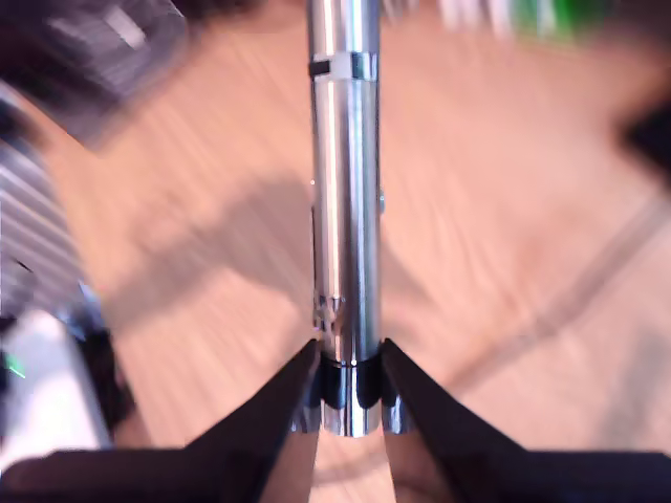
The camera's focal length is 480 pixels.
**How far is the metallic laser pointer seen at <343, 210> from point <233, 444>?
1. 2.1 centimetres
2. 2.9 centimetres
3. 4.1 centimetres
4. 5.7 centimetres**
4.

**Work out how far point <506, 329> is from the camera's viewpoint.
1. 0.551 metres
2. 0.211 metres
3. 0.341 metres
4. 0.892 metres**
3.

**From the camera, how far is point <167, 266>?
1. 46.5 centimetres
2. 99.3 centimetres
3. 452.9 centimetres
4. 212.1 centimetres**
1.

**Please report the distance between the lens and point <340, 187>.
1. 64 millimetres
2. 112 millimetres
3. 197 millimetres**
2.

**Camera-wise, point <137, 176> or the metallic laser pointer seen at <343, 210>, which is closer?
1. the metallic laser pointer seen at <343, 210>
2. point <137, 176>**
1.

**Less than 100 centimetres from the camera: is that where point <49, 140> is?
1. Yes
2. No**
1.

